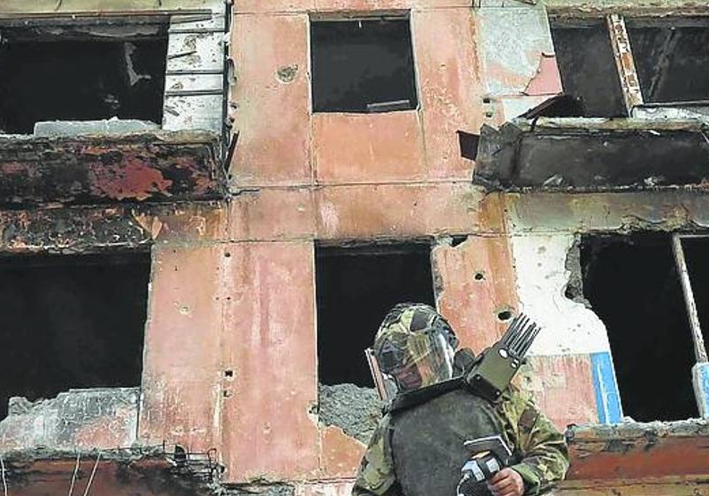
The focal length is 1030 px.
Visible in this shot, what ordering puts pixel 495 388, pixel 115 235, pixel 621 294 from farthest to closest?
1. pixel 621 294
2. pixel 115 235
3. pixel 495 388

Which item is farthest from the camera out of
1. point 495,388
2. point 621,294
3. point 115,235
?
point 621,294

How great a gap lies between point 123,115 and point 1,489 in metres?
5.98

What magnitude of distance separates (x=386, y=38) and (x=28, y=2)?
4.04 m

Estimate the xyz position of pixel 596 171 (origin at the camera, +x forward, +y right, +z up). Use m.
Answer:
(10.20, 2.41, 0.76)

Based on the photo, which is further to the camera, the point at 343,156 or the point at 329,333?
the point at 329,333

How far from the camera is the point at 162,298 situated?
9.77 metres

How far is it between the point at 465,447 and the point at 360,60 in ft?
27.0

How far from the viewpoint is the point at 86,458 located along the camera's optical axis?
7.98m

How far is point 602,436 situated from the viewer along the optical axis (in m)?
8.15

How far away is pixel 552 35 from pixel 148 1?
460 centimetres

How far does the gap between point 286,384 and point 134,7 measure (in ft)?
15.9

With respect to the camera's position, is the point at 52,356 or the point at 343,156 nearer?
the point at 343,156

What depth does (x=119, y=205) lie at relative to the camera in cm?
1036

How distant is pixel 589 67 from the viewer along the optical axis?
12.4m

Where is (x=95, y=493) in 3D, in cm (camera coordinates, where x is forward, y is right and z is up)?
(850, -214, -203)

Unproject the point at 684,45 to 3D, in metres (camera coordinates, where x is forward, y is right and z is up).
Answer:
(12.20, 3.93, 2.41)

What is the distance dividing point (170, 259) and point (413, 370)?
538cm

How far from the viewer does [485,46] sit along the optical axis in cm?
1144

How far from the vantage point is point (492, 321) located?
380 inches

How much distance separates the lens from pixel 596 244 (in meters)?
10.4

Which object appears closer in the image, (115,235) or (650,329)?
(115,235)

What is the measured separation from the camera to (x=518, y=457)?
199 inches
